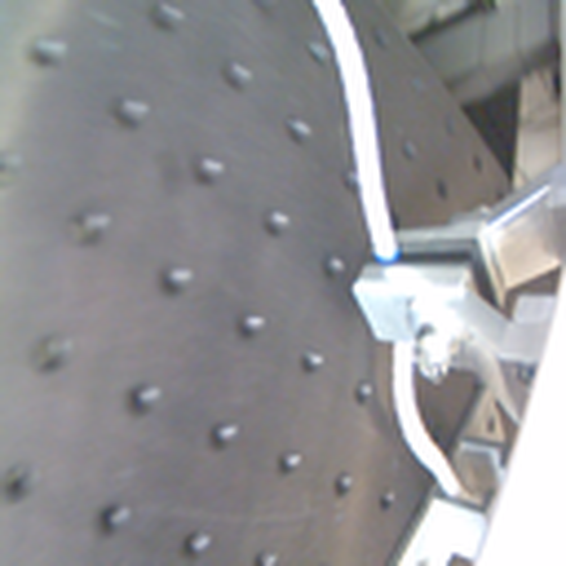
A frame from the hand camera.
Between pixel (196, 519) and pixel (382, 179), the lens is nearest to pixel (196, 519).
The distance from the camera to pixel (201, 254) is 12.5 centimeters.
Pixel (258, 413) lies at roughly 13.4 centimeters from the camera.
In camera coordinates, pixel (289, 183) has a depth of 14.2 centimeters.
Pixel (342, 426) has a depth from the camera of 15.2 centimeters.
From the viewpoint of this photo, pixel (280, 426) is 13.8 centimeters away.
